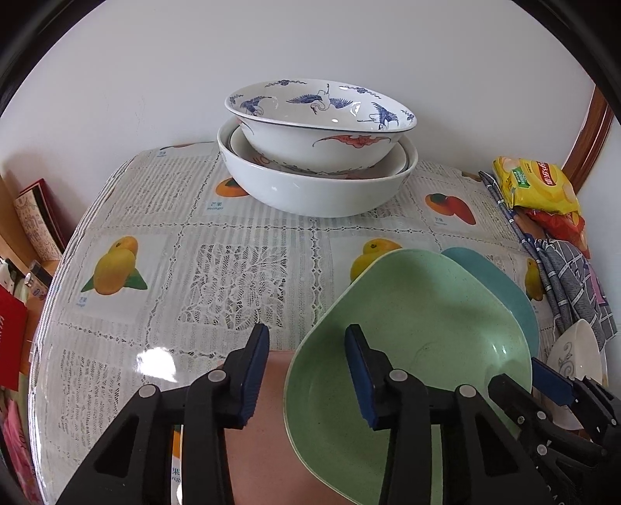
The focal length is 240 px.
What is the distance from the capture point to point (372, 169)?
0.191 metres

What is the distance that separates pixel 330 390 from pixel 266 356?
0.115ft

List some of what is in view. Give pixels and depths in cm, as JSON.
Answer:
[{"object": "large white bowl", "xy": [314, 187], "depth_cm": 15.6}, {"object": "pink plate", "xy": [268, 447], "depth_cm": 11.2}, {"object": "blue-patterned bowl", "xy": [322, 117], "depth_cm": 25.3}, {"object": "teal plate", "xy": [493, 284], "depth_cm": 17.8}, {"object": "green plate", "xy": [419, 342], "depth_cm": 13.0}]

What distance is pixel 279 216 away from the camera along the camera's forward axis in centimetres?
22.2

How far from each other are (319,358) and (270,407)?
52 mm

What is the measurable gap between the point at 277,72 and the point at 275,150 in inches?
7.11

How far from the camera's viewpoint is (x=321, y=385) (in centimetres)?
10.3

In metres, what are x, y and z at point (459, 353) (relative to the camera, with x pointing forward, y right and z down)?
(0.125, 0.099, 0.054)

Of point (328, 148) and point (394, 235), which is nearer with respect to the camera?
point (328, 148)

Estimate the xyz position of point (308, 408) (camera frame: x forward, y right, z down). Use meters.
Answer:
(0.095, 0.001, 0.062)

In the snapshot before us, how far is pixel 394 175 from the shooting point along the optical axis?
0.529 ft

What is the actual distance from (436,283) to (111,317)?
0.247m

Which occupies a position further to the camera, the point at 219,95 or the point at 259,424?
the point at 219,95

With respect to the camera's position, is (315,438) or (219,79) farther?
(219,79)

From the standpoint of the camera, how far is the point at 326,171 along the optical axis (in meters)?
0.173

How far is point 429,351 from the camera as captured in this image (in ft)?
0.420

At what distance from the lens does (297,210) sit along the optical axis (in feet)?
0.620

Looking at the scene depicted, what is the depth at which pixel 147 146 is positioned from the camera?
0.938 ft
